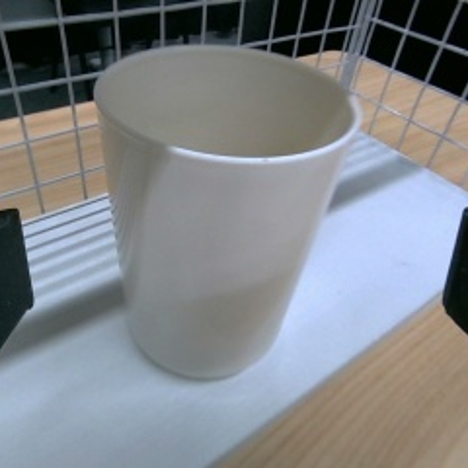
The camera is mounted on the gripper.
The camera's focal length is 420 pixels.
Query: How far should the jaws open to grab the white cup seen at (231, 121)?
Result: 2.4 in
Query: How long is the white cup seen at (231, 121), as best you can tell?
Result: 4.4 in
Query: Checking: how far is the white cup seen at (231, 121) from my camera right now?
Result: 6.2 in
